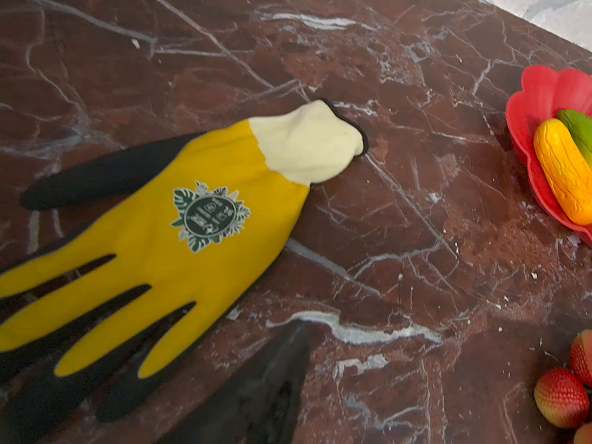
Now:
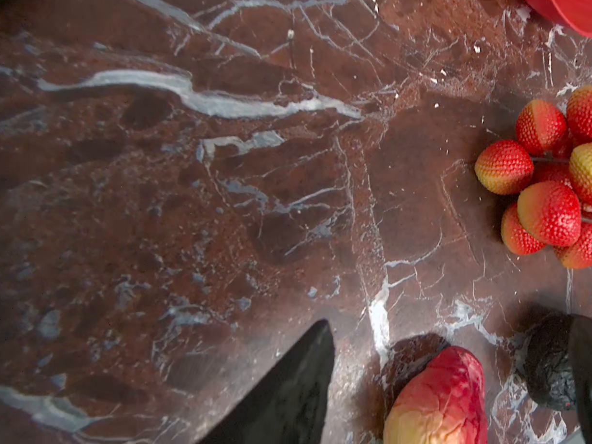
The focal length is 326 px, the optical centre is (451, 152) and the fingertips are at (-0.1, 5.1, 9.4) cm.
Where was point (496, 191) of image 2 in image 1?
[555, 423]
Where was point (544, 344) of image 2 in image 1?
out of view
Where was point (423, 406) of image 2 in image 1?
out of view
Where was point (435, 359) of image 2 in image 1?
out of view
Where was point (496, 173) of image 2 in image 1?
[553, 405]
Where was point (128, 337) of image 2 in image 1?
out of view
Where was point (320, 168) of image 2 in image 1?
[408, 388]
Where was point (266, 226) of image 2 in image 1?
[366, 440]
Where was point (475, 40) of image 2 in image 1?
[532, 267]
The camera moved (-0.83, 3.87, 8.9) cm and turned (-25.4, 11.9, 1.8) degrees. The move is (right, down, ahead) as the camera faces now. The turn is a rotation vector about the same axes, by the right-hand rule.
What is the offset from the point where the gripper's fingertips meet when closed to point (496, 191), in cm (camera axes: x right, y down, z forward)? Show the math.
Same point in image 1: (555, 423)
Lens distortion: small, but non-square pixels can throw off triangulation
Depth ~ 23.1 cm
Right of the camera ~ 3.2 cm
Down from the camera ~ 2.6 cm
From the fingertips = (right, down, depth) - fingertips = (3.2, 2.6, 23.1) - (-0.1, 5.1, 9.4) = (3.3, -2.5, 13.7) cm
Would closing now pinch that exact spot? no
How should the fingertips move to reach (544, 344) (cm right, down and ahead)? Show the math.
Same point in image 1: out of view, so can't triangulate
Depth ~ 22.2 cm
Right of the camera ~ 6.4 cm
Down from the camera ~ 12.2 cm
From the fingertips = (right, down, depth) - fingertips = (6.4, 12.2, 22.2) - (-0.1, 5.1, 9.4) = (6.5, 7.1, 12.8) cm
Would closing now pinch that exact spot? no
